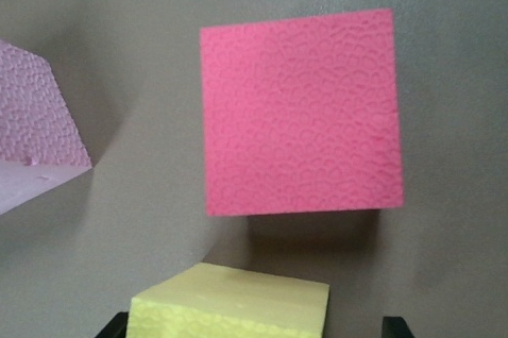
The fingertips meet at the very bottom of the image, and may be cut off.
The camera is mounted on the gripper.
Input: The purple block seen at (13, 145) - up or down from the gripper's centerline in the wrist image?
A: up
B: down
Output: A: up
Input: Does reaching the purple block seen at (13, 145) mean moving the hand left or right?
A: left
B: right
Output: A: left
